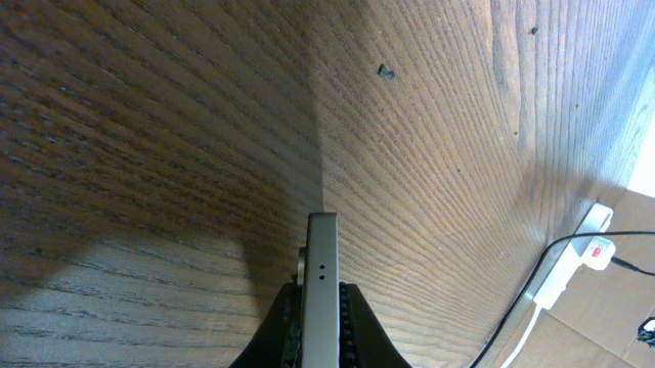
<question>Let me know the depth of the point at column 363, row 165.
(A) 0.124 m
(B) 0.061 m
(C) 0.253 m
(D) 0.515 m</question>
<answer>(A) 0.124 m</answer>
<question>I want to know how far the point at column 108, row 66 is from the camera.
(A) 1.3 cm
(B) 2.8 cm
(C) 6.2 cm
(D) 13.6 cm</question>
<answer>(C) 6.2 cm</answer>
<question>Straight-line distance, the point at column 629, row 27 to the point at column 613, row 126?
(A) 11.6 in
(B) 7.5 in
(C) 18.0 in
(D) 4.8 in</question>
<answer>(B) 7.5 in</answer>
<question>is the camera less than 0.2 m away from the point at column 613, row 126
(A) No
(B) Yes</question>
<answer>(A) No</answer>
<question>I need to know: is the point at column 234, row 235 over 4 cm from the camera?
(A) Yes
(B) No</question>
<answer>(A) Yes</answer>
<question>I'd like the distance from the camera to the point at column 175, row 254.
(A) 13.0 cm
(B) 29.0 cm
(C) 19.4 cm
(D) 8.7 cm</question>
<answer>(D) 8.7 cm</answer>
